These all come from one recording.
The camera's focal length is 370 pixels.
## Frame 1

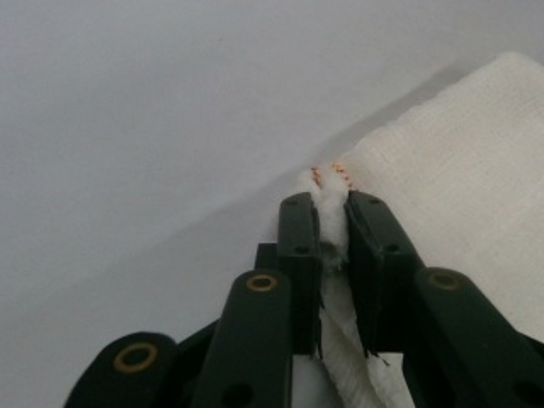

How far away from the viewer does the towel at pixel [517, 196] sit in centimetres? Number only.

9.8

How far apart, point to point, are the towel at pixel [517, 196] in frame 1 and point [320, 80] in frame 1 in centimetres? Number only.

7.9

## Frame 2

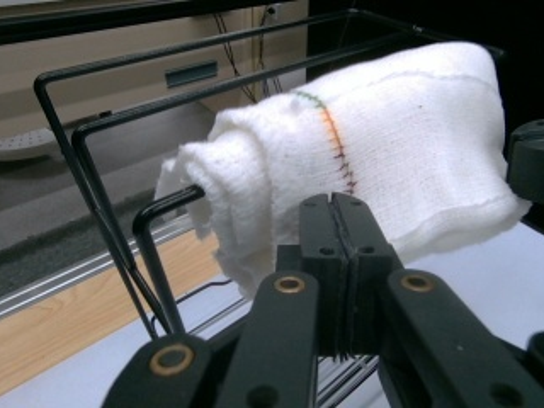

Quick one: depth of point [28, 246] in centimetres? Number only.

124.6

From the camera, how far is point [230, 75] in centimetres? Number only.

151.4

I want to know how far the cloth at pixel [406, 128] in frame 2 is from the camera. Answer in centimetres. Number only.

12.2

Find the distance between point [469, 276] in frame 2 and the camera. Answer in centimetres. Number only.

40.4

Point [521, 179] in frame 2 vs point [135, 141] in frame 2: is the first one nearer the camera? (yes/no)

yes

